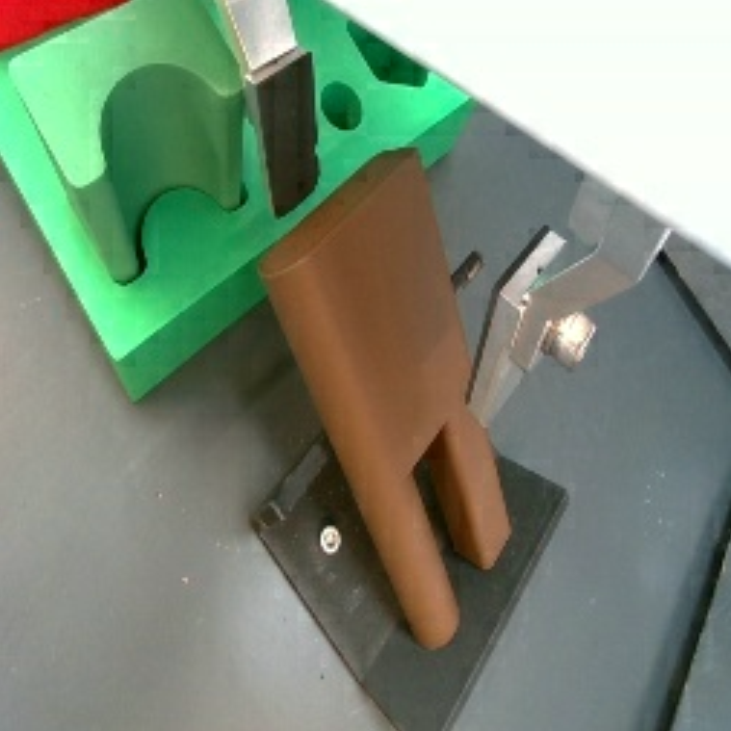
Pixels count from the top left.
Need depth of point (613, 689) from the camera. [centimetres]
Approx. 25.9 centimetres.
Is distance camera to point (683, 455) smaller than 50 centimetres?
Yes.
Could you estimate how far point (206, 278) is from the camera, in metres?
Approx. 0.182 metres.
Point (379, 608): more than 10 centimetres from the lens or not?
Yes.
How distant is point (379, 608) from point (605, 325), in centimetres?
Approx. 22.3 centimetres.
